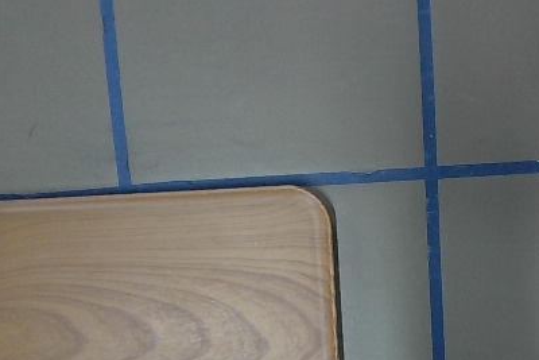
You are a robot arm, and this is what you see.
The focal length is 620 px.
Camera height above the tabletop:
0.495 metres
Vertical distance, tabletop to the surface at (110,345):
0.000 metres
